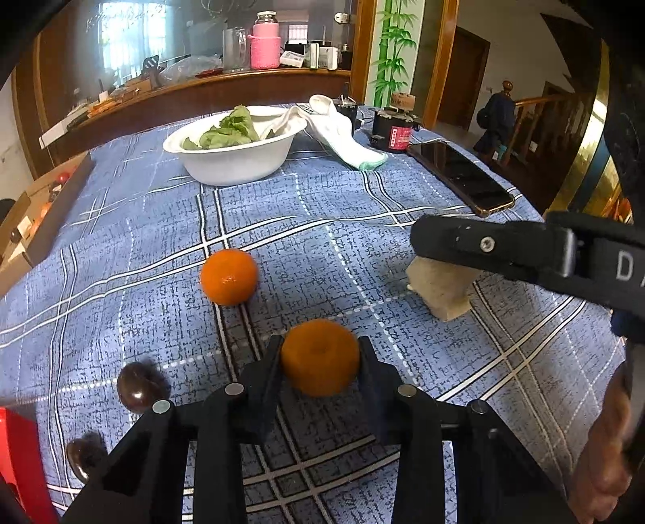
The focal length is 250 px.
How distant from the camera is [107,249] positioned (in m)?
0.160

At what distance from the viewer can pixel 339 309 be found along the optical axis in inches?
5.67

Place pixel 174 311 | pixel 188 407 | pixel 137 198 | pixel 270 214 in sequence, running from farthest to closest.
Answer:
pixel 137 198, pixel 270 214, pixel 174 311, pixel 188 407

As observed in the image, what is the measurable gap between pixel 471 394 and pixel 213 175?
0.258m

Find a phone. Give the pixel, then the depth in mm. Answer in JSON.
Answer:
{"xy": [459, 178], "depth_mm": 250}

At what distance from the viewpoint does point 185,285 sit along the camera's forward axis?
0.477 feet

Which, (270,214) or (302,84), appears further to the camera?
(302,84)

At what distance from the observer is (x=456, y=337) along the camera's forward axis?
134mm

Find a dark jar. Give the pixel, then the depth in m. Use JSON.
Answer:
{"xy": [393, 131], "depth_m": 0.281}

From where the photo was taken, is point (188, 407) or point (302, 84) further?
point (302, 84)

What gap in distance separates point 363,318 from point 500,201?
0.233m

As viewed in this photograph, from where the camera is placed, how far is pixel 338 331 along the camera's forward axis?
0.103 metres

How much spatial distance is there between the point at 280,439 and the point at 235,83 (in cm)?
70.9

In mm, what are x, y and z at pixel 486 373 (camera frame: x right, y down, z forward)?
(103, 59, 118)

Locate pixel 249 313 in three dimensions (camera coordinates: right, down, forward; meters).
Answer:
(-0.040, 0.021, 0.139)

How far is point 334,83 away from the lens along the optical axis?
20.37 inches

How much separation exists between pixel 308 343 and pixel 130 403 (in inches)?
3.78

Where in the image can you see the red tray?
(19, 467)

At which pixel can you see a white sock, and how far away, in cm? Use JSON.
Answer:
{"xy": [343, 135], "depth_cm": 25.2}

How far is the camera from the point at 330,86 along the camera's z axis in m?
0.523

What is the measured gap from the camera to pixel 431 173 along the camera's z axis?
0.892 ft

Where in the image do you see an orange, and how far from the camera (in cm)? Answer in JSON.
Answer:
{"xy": [319, 356], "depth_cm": 9.5}
